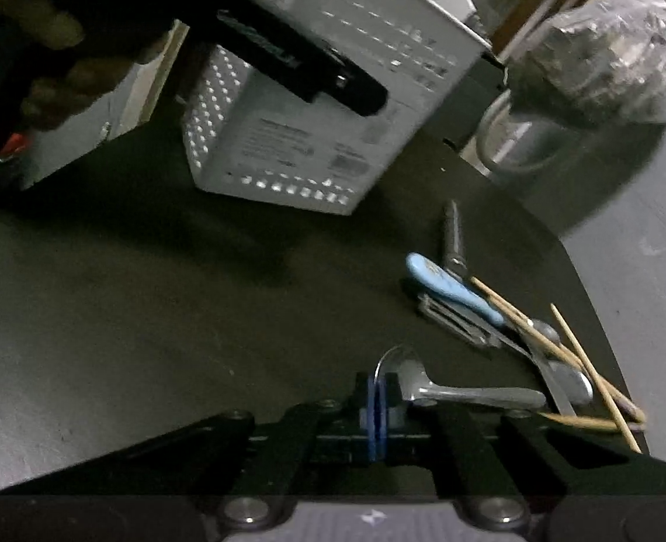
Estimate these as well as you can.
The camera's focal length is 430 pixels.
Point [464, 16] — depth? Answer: About 8.6 inches
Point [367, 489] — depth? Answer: About 5.7 inches
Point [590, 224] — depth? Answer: About 22.8 inches
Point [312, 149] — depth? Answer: About 9.0 inches
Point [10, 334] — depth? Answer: About 4.4 inches
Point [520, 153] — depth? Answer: About 30.4 inches
